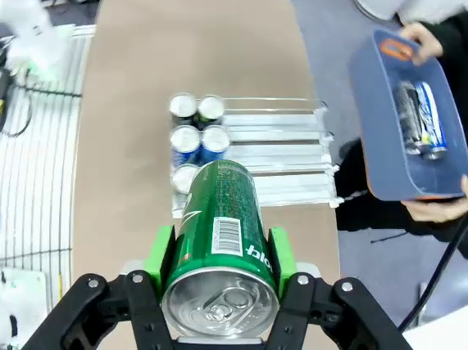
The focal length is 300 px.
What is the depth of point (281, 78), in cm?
74.0
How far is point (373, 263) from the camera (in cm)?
157.2
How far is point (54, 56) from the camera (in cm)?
79.3
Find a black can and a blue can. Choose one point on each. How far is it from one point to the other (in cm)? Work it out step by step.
Black can: at (211, 108), depth ≈ 55.4 cm
Blue can: at (215, 139), depth ≈ 51.8 cm
Difference in the image plane ≈ 6.3 cm
Depth difference = 55.4 − 51.8 = 3.6 cm
Straight-line distance = √(difference in the image plane² + depth difference²) = √(6.3² + 3.6²) = 7.3 cm
